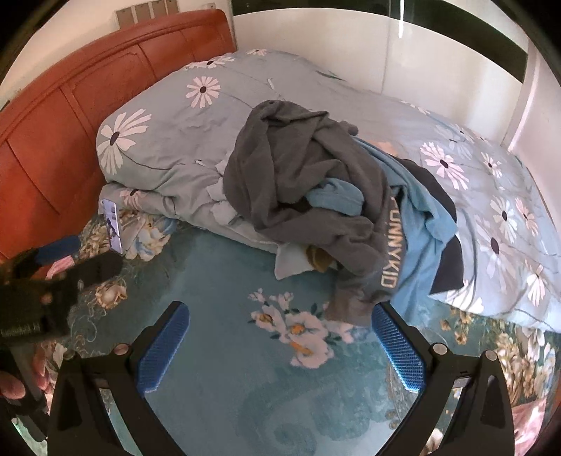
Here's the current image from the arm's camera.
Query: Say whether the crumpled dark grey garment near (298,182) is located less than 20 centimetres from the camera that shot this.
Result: no
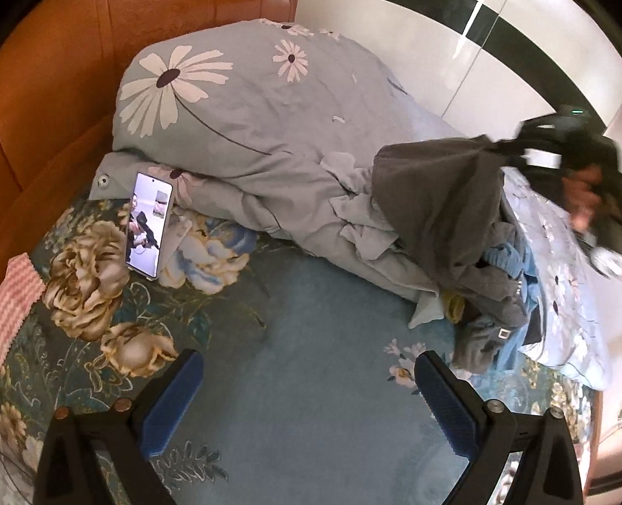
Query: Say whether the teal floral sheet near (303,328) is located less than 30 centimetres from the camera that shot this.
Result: no
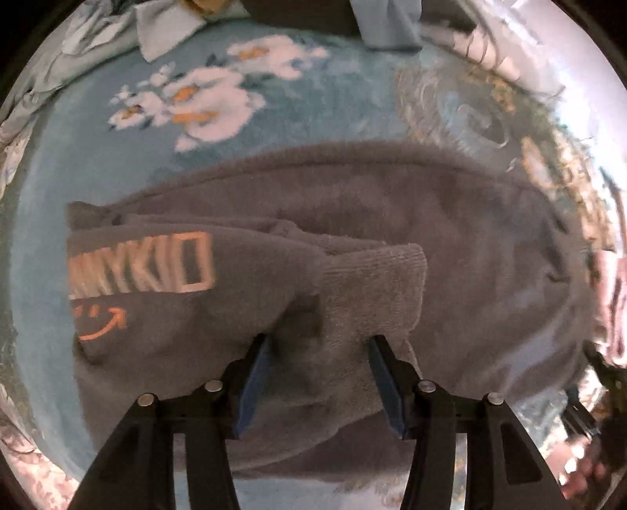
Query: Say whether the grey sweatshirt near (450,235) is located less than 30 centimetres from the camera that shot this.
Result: yes
